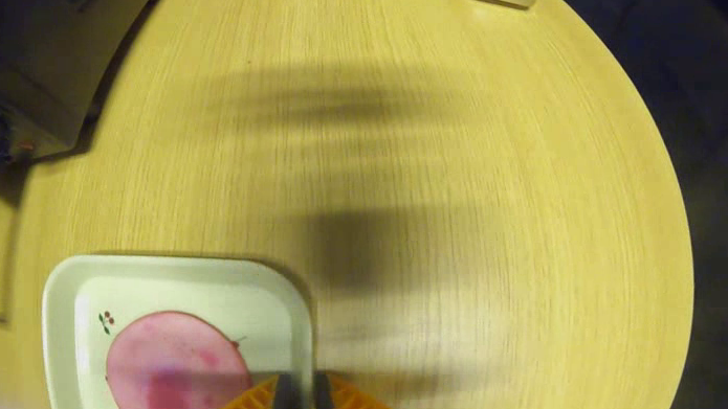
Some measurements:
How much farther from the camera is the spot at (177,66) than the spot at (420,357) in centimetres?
4.7cm, approximately.
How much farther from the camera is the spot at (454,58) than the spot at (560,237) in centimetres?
3.1cm, approximately.
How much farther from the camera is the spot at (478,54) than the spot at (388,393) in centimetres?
5.9cm, approximately.
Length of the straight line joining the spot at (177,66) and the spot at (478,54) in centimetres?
Estimated: 20.1cm.
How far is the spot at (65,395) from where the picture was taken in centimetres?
I'd say 11.4cm.
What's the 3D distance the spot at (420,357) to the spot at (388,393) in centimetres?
I'd say 2.6cm.
